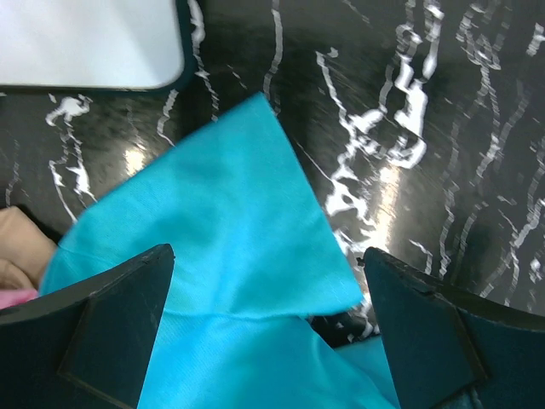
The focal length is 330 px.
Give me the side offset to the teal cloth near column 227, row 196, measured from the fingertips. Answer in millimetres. Left: 25 mm
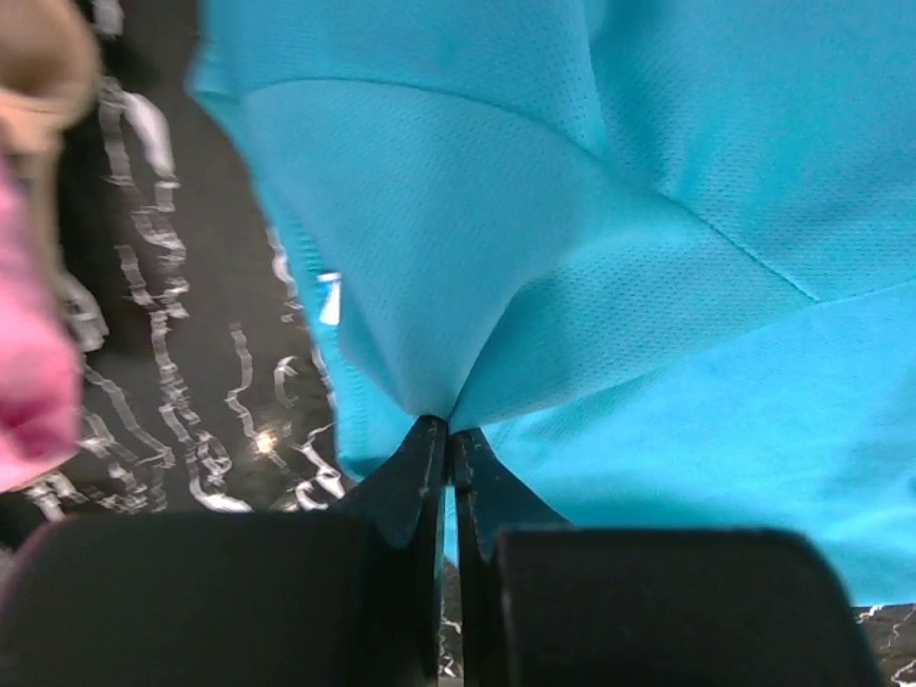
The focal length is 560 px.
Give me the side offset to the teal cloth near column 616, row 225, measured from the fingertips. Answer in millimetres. Right: 48 mm
